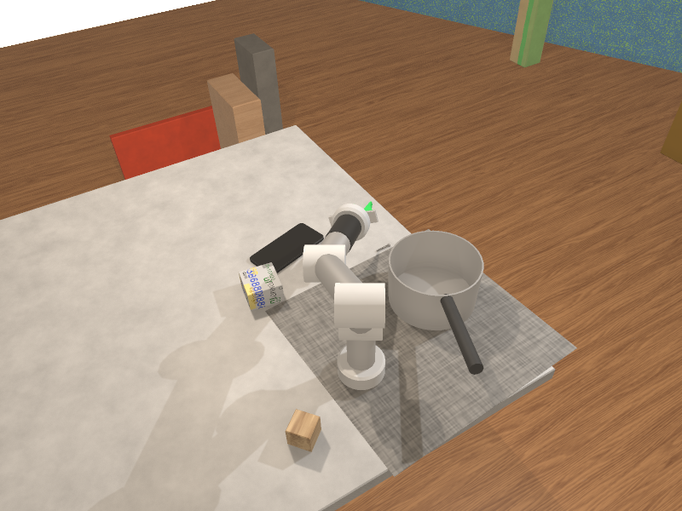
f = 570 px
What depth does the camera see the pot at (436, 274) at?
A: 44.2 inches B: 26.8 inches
A

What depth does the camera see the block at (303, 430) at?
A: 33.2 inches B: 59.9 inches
A

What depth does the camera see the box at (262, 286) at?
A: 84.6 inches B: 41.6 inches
B

